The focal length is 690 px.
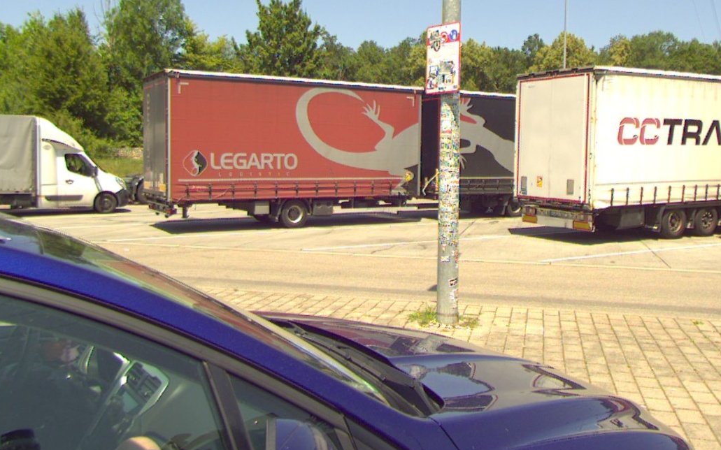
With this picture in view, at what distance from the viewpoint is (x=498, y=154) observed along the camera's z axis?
74.7 feet

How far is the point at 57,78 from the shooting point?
35857 millimetres

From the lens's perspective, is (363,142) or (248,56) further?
(248,56)

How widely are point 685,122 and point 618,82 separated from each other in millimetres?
2649

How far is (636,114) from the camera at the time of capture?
1651cm

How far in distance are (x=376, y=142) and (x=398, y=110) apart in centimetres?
120

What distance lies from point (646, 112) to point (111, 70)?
37264mm

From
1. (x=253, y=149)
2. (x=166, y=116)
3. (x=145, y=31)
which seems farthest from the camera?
(x=145, y=31)

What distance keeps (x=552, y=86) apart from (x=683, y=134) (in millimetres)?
3830

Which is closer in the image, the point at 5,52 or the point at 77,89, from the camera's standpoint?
the point at 77,89

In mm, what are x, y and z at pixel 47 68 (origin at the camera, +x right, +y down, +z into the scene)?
(-16689, -8034, 36251)

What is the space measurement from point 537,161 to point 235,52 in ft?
106

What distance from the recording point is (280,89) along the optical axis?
18.6 meters

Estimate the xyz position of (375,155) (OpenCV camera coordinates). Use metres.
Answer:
(0.44, -1.98, 20.35)

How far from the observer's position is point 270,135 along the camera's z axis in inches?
734

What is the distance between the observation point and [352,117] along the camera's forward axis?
65.0 ft

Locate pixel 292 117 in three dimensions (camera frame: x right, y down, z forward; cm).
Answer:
(-188, -288, 1890)

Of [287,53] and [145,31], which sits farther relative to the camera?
[287,53]

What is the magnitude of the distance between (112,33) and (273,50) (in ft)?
36.4

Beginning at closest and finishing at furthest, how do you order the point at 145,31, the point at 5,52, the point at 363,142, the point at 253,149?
the point at 253,149 → the point at 363,142 → the point at 145,31 → the point at 5,52

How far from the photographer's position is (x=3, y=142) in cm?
2163

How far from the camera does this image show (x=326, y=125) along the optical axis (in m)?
19.4

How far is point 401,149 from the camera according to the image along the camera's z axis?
817 inches
